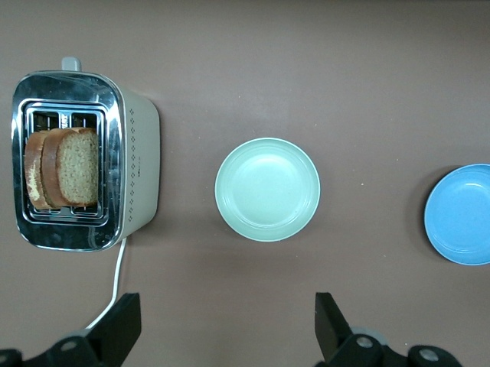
**Question:** From one position equally far from both, which of the green plate seen at (268, 181) or the bread seen at (70, 151) would only fit entirely in the frame at a wider zoom?
**Answer:** the green plate

**Question:** If I'm setting the bread seen at (70, 151) down, will it need more room than the green plate seen at (268, 181)?
**Answer:** no

